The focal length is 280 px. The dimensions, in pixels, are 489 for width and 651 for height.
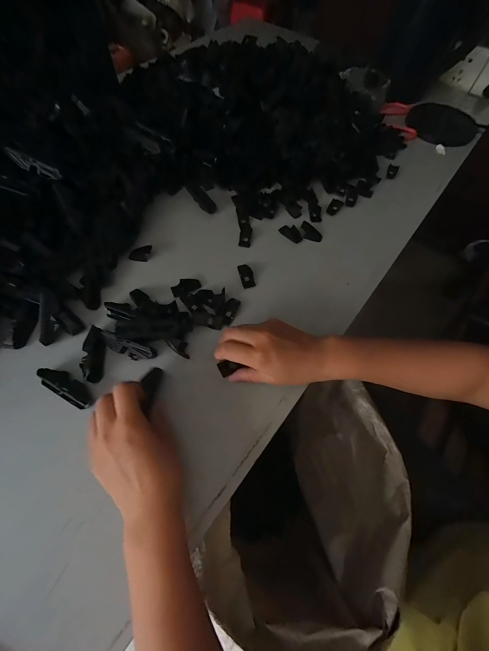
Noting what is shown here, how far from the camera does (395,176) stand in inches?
22.01

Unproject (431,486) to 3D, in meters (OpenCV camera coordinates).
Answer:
(0.273, 0.235, 0.416)

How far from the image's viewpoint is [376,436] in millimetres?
386

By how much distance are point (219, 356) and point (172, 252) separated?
8.33 inches

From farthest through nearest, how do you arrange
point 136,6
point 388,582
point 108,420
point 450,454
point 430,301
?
point 136,6 → point 430,301 → point 450,454 → point 388,582 → point 108,420

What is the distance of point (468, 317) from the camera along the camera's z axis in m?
0.673

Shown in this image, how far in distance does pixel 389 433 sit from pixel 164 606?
311mm

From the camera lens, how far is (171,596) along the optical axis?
215 millimetres

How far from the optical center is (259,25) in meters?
0.896

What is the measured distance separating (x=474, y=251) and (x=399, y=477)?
1036 millimetres

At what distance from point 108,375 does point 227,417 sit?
15.4 cm

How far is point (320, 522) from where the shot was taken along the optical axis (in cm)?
44.4

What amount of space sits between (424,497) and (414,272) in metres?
1.051

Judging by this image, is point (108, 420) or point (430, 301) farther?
point (430, 301)

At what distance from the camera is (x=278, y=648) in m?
0.262

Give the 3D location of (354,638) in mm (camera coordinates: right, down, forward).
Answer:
(108, 306, 278)

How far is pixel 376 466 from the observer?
392 millimetres

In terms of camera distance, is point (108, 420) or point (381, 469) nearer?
point (108, 420)

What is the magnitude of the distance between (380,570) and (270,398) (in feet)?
0.716

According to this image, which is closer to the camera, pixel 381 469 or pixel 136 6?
pixel 381 469

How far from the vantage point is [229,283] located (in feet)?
1.385

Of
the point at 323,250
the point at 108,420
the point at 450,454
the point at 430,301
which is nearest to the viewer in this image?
the point at 108,420

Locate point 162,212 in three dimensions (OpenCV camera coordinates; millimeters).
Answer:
(-135, -186, 469)
